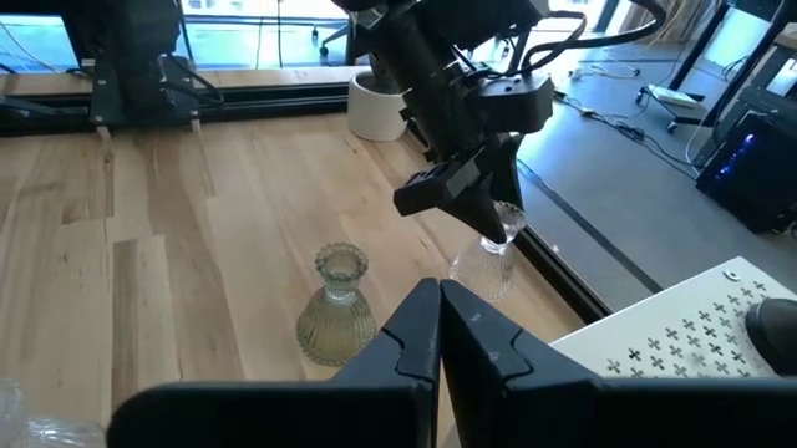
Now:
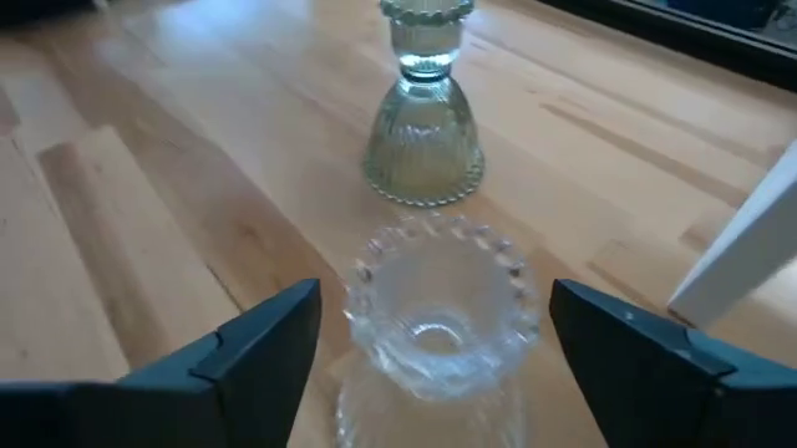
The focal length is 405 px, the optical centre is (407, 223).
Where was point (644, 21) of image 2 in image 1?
[544, 260]
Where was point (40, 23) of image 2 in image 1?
[154, 133]
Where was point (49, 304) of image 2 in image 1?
[84, 354]
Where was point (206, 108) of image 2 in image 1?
[225, 239]
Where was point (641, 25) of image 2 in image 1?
[542, 262]
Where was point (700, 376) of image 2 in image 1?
on the gripper
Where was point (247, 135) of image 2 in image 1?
[241, 269]
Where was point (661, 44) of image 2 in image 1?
[550, 281]
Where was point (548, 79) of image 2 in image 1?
hidden
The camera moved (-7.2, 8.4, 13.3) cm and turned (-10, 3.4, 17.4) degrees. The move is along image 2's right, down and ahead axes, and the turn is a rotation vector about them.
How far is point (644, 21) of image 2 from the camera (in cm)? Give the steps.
In image 1: (544, 260)
Lens distortion: small
With the camera's turn undone = (544, 260) rotated by (10, -3.4, -17.4) degrees = (513, 151)
Shift in x = 513 - 644 = -131 px
Pixels from centre = 513 - 407 = 106 px
Depth = (focal length · move right - pixels from centre · move ahead) / shift = (405 · (-7.2) - 106 · 13.3) / (-131) = (-2916 - 1409.8) / (-131) = -4325.8 / (-131) = 33.0 cm
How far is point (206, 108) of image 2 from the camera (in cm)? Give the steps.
In image 1: (225, 239)
Lens distortion: small
With the camera's turn undone = (225, 239) rotated by (10, -3.4, -17.4) degrees = (199, 228)
Shift in y = 228 - 108 = 120 px
Pixels from centre = 228 - 223 = 5 px
Depth = (focal length · move down - pixels from centre · move ahead) / shift = (405 · 8.4 - 5 · 13.3) / 120 = (3402 - 66.5) / 120 = 3335.5 / 120 = 27.8 cm
